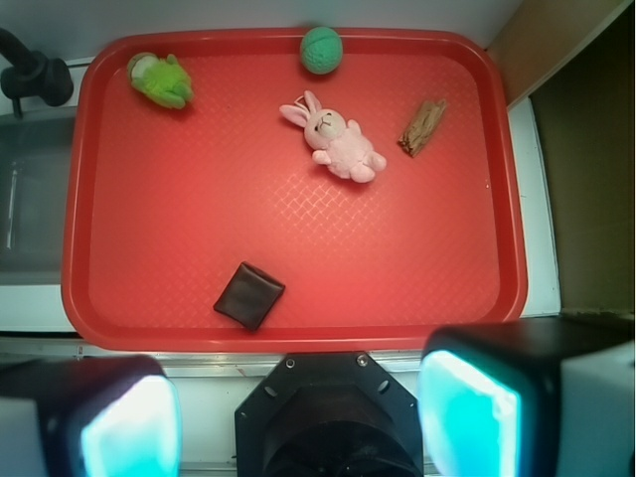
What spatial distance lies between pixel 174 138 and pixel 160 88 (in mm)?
44

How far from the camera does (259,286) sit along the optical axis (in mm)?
273

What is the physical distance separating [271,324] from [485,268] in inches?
7.92

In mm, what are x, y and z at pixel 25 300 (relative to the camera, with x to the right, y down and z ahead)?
(-262, 54, 289)

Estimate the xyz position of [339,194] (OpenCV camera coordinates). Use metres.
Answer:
(0.034, -0.045, 0.300)

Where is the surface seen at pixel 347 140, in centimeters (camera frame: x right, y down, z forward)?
(3.9, -8.8, 28.1)

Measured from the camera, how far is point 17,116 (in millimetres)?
308

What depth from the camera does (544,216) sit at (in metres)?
0.303

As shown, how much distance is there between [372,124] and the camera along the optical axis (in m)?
0.310

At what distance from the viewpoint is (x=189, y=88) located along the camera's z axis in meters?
0.287

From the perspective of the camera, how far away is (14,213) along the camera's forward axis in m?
0.298

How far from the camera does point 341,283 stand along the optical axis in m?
0.292

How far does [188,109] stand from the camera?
12.14 inches

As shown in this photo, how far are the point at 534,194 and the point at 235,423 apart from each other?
0.344m

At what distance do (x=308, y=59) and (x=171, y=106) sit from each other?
0.132 metres

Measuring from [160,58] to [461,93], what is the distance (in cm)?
30.4

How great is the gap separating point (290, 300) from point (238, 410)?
10.0 cm

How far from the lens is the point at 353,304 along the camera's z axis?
291 mm
